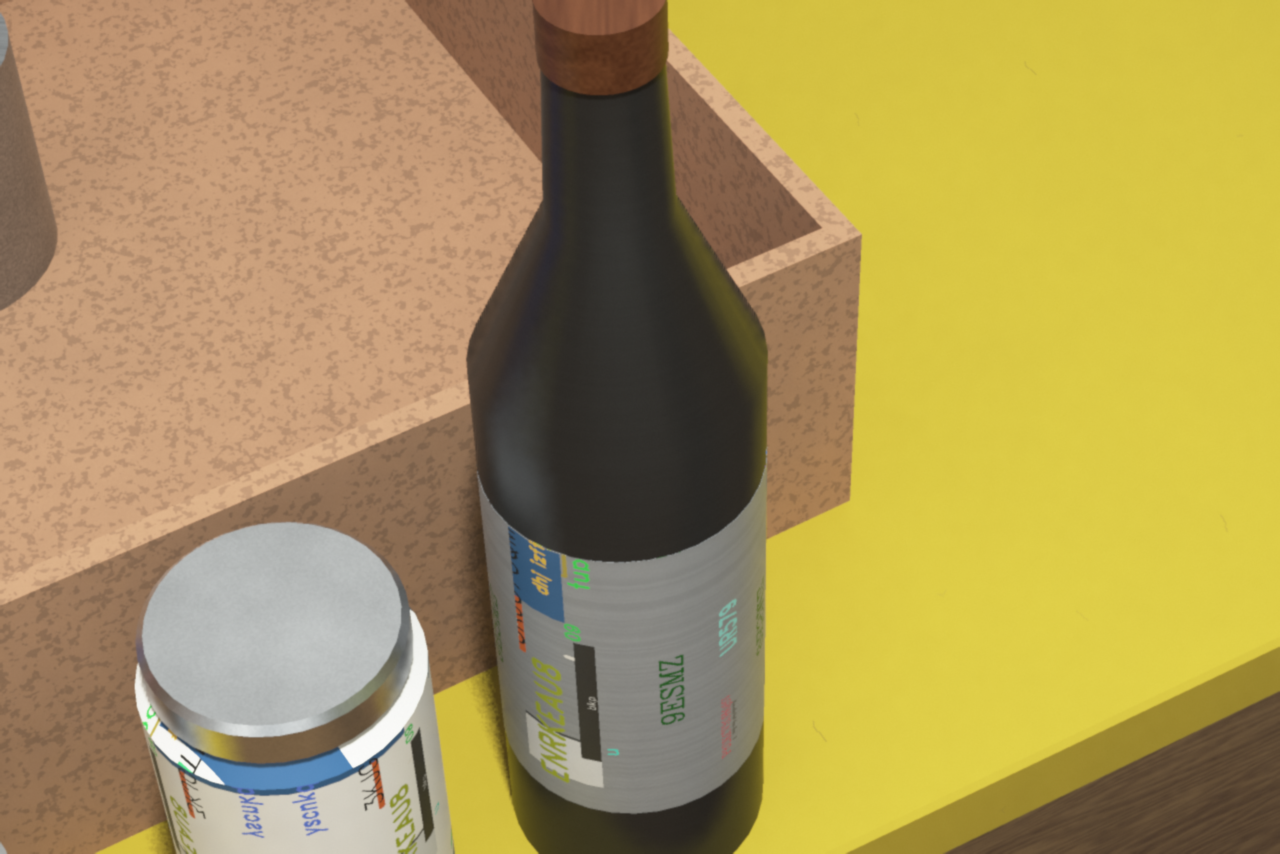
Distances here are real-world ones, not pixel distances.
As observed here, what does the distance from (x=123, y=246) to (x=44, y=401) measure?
3.08 inches

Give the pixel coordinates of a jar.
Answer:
[290, 699]

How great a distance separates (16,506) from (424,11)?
0.28m

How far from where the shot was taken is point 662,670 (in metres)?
0.72

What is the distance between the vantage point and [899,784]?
32.40 inches

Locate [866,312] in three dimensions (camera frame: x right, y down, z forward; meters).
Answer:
(0.079, -0.040, 0.959)

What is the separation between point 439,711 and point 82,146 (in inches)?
11.88

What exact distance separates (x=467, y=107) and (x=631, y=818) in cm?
35.5

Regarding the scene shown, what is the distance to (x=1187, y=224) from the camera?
98.5 centimetres

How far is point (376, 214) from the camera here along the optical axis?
996mm

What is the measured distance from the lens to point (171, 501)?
90.4cm

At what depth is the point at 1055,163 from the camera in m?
1.01

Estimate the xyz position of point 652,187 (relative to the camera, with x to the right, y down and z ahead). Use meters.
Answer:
(0.003, -0.055, 0.632)

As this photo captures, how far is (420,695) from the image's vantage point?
27.61 inches

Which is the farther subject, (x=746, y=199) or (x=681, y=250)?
(x=746, y=199)

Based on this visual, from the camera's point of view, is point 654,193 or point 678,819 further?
point 678,819

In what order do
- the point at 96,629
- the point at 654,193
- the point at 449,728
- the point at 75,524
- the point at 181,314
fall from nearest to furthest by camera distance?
the point at 654,193 → the point at 96,629 → the point at 449,728 → the point at 75,524 → the point at 181,314

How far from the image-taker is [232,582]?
0.70 meters
